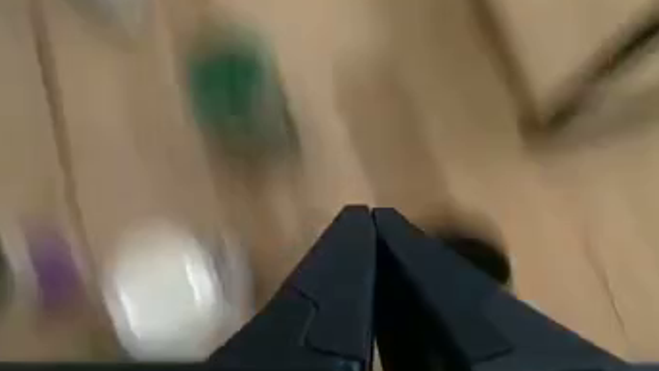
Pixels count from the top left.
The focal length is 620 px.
Which one is farther, camera-wise: the surface at (437, 293) or the table near (321, 143)?
Answer:
The table near (321, 143).
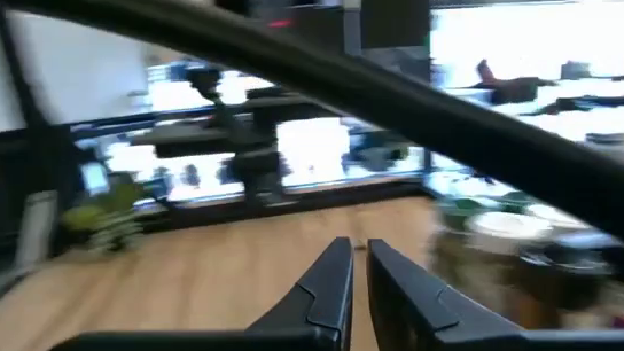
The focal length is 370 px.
Which one is farther, camera-wise: the surface at (459, 262) or the jars near (525, 257)?
Answer:
The surface at (459, 262).
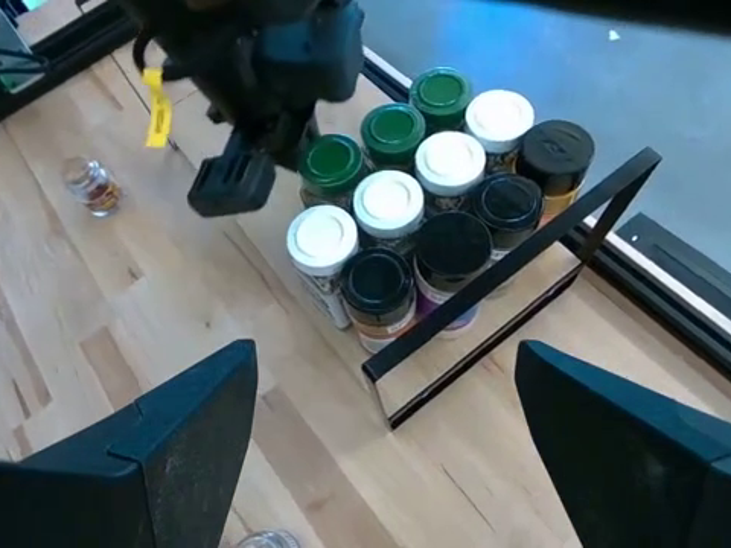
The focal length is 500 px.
Which one is farther, camera-wise: the surface at (99, 159) or the shelf near (517, 262)?
Answer:
The surface at (99, 159).
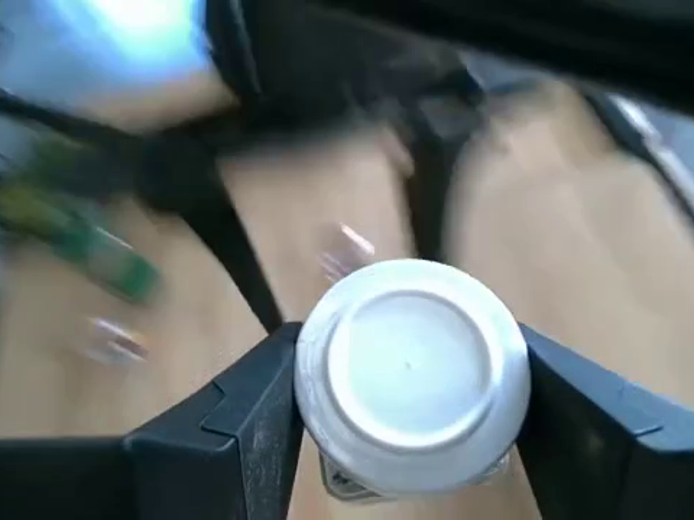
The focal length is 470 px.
Which one is farther, camera-wise: the surface at (626, 214) or the surface at (236, 145)?
Answer:
The surface at (626, 214).
